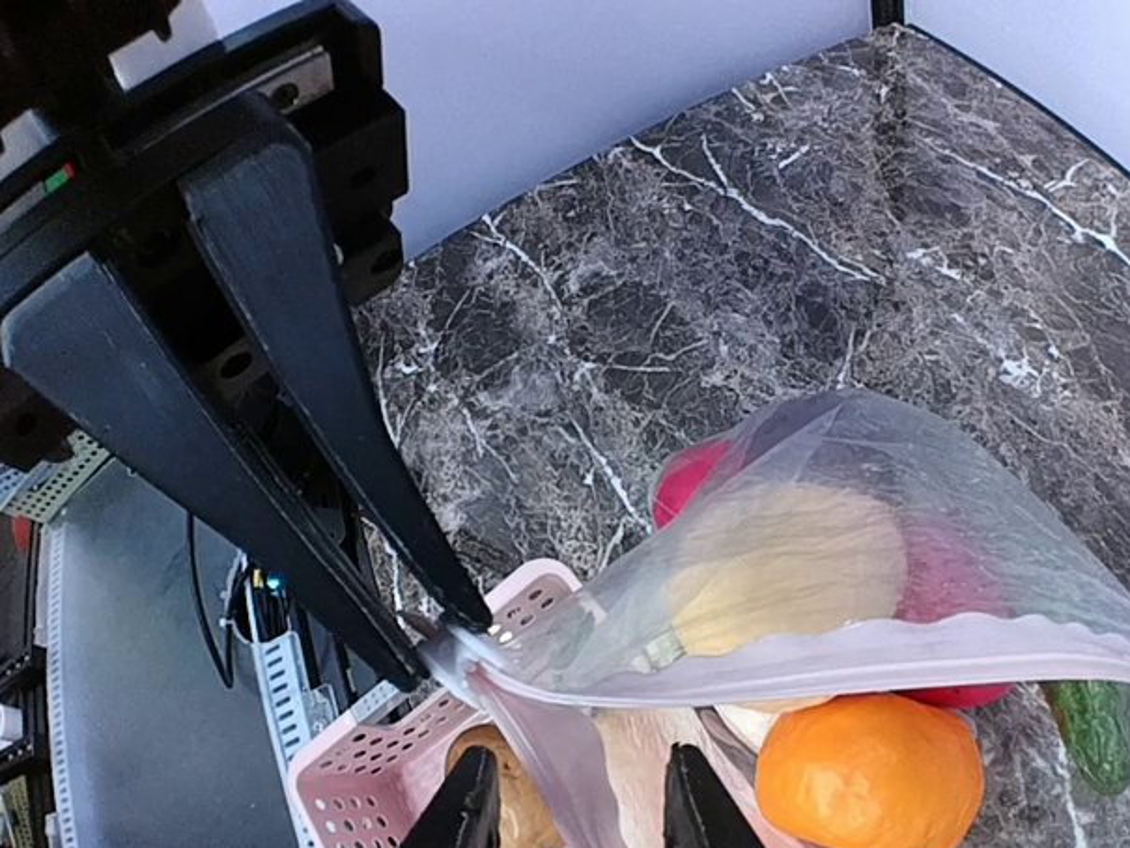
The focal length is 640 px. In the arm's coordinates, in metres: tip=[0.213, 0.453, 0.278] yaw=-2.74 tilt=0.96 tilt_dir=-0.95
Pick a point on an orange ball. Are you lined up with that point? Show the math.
Orange ball: at (873, 776)
Going straight down, the gripper lands at: (583, 774)
Offset right in the image ~ 0.059 m
Offset up in the image ~ -0.010 m
Image right, in the arm's axes = (cos(yaw), sin(yaw)) = (cos(-2.74), sin(-2.74)) = (-0.920, -0.391)
Image up, in the arm's axes = (-sin(yaw), cos(yaw)) = (0.391, -0.920)
Move = offset right * image right + offset up * image up = 0.059 * (-0.920, -0.391) + (-0.010) * (0.391, -0.920) = (-0.058, -0.014) m
Goal = tip + move = (0.213, 0.453) + (-0.058, -0.014) = (0.155, 0.439) m
Length of the move = sqrt((-0.058)**2 + (-0.014)**2) = 0.060 m
Lined up (within 0.02 m)? 0.060 >= 0.02, so no
